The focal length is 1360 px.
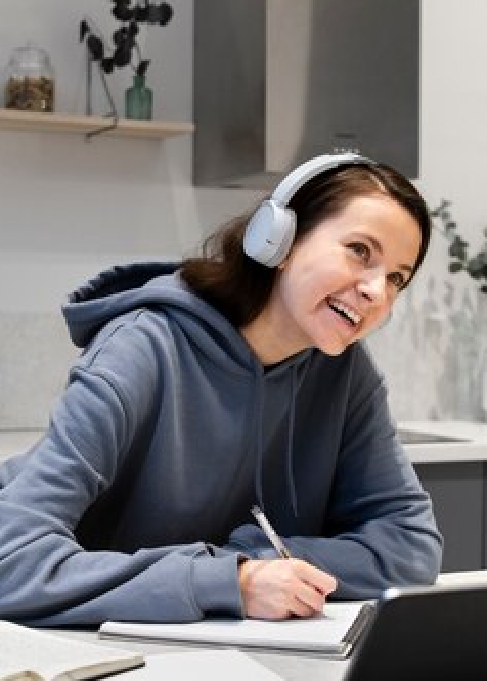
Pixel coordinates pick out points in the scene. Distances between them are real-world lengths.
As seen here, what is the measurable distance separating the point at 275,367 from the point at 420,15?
2.04 metres

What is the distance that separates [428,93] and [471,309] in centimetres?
63

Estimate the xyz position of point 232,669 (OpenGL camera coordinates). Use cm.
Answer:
(-1, -30, -124)

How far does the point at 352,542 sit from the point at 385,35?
1.90 m

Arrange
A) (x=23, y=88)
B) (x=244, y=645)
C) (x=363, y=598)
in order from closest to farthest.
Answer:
1. (x=244, y=645)
2. (x=363, y=598)
3. (x=23, y=88)

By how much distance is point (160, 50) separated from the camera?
345 cm

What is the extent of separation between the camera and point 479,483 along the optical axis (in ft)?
10.4

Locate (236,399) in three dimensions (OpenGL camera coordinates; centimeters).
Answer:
(-1, -8, -174)

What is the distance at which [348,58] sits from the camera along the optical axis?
325cm

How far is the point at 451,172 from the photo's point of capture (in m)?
3.86

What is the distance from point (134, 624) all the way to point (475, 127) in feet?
9.09

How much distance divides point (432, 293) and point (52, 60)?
1.26 metres

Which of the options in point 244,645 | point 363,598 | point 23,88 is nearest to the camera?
point 244,645

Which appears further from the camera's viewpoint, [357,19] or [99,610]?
[357,19]

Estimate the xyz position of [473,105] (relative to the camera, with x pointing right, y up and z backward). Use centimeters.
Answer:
(66, 67, -389)

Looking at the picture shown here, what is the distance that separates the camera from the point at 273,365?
1.77 m

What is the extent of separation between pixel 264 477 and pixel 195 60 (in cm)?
192

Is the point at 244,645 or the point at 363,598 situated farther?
the point at 363,598

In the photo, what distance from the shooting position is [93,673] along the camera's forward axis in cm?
119

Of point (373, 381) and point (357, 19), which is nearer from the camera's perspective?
point (373, 381)

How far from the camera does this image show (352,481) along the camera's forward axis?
184cm

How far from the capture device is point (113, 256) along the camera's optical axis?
342cm

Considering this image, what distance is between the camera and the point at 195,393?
171 cm
